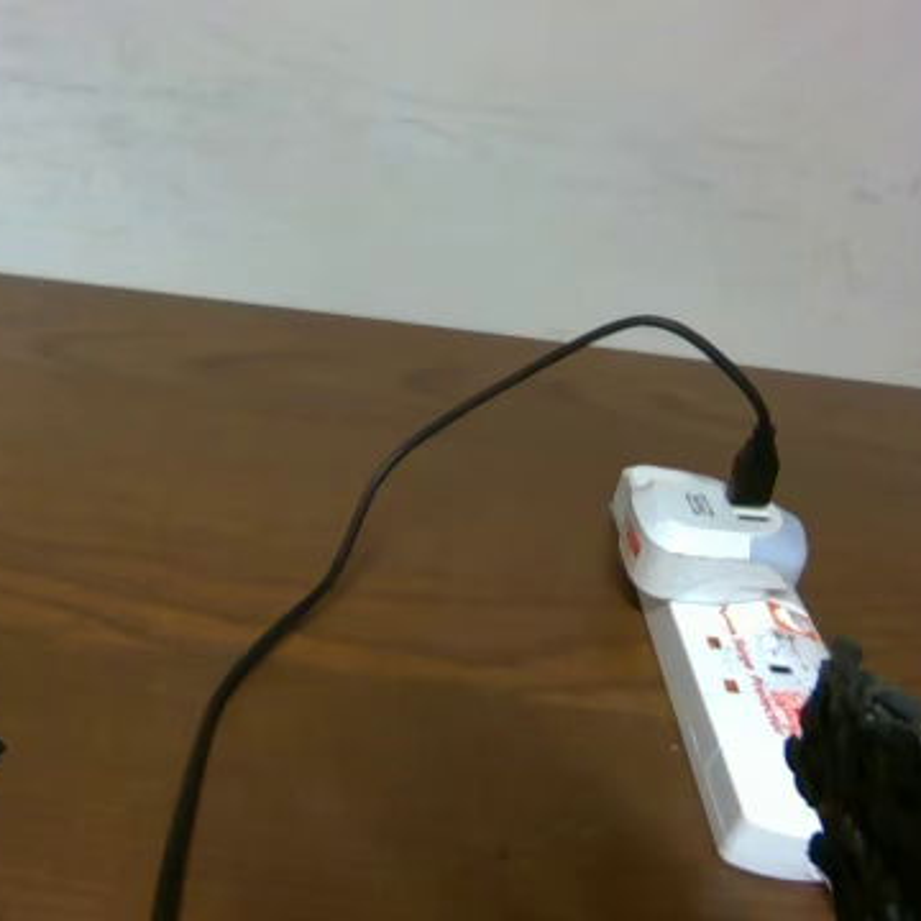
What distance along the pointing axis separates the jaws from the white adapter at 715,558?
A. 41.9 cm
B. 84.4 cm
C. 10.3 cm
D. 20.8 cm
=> D
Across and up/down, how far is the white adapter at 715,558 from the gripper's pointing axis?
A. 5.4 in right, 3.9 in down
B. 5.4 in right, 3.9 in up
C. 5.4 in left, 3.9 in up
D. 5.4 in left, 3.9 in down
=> A
